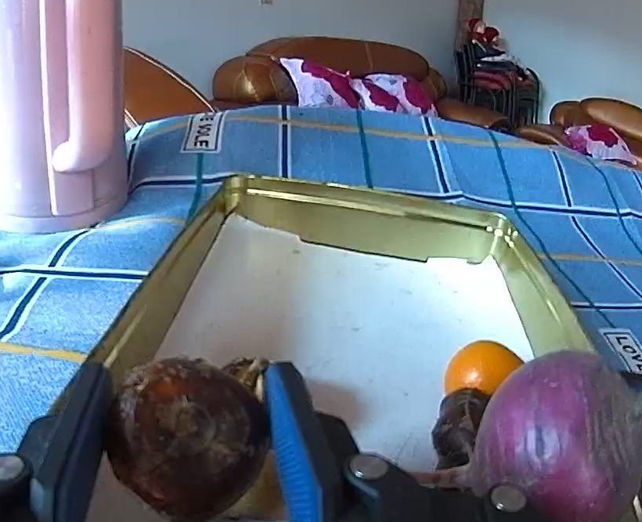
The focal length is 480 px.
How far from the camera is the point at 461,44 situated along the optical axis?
153.99 inches

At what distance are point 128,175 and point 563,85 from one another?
4400 millimetres

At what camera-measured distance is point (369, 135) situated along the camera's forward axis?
47.0 cm

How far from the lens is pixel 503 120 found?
3463 millimetres

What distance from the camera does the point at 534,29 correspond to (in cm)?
378.4

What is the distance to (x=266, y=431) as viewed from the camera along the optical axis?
10.9 cm

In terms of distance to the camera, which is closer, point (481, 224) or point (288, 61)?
point (481, 224)

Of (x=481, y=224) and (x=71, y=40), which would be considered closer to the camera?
(x=71, y=40)

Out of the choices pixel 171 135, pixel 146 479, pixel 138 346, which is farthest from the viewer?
pixel 171 135

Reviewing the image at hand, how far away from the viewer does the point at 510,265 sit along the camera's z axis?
0.972 feet

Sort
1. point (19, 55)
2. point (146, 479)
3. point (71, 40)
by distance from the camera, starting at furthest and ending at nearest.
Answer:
point (19, 55)
point (71, 40)
point (146, 479)

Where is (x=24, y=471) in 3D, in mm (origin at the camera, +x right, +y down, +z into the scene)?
(-48, 37, 65)

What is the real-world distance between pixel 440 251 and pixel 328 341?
0.126m

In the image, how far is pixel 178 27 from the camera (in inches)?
92.91

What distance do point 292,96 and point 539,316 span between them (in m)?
2.440

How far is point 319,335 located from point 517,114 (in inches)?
163.70

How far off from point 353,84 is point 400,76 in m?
0.630

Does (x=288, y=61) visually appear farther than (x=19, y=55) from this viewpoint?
Yes

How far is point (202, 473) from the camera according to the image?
0.313ft

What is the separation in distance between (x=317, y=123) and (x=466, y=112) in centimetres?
331.9

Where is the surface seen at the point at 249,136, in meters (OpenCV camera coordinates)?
(-0.064, -0.116, 0.434)

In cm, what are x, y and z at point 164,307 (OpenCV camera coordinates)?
(-7.1, 2.2, 21.0)

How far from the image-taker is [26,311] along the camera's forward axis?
224mm
